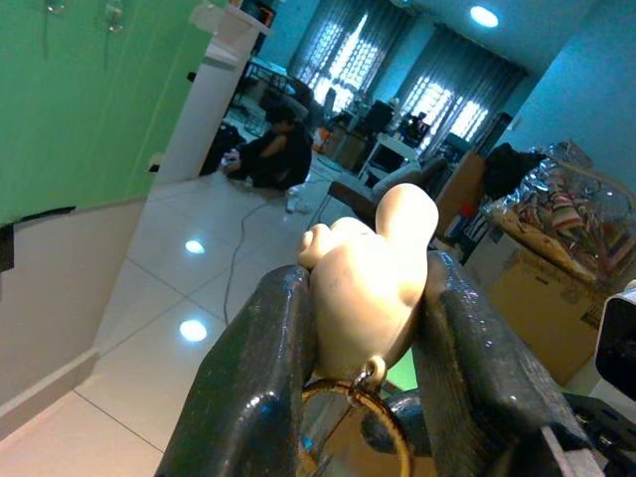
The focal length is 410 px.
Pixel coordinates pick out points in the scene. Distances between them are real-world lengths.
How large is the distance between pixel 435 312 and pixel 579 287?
1.18 meters

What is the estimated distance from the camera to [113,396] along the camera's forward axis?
938 millimetres

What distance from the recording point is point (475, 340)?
0.207 ft

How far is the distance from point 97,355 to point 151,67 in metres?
0.67

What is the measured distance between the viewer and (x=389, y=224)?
91 mm

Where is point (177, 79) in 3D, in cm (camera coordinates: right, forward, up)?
(-25.1, 69.5, 27.9)

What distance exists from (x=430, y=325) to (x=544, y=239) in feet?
4.07

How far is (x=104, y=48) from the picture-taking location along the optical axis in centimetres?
52.2

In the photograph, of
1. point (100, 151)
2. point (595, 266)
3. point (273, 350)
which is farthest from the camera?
point (595, 266)

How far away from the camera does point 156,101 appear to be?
0.68 metres

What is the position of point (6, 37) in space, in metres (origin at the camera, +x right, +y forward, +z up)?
(-0.322, 0.411, 0.207)

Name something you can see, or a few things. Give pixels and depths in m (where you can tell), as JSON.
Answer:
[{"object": "small cream charm", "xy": [371, 280], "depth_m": 0.081}, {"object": "person", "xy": [270, 155]}, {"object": "gold ring", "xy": [352, 437]}]

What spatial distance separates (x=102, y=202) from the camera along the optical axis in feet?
2.32

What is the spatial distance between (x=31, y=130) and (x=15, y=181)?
72 millimetres

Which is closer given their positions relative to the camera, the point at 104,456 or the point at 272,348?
the point at 272,348

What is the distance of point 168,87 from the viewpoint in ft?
2.25

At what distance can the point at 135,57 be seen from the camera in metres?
0.58

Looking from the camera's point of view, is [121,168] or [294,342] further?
[121,168]
